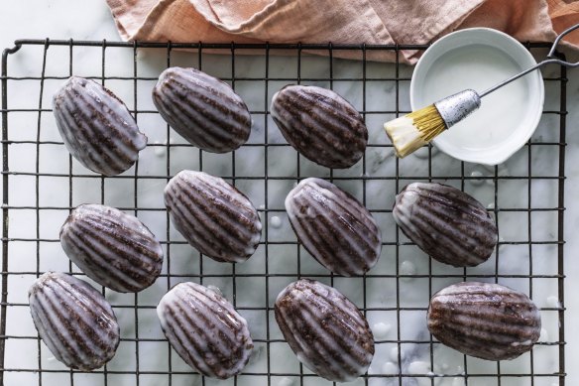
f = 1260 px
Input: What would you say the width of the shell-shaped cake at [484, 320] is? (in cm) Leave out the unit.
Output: 4.8
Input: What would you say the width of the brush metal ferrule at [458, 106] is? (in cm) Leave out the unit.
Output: 1.6
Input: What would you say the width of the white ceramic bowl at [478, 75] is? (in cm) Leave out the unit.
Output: 9.0
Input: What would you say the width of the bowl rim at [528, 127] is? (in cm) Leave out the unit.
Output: 9.1
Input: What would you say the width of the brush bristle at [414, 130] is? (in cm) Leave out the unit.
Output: 2.2
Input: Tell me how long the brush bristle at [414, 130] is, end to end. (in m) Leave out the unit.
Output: 0.035
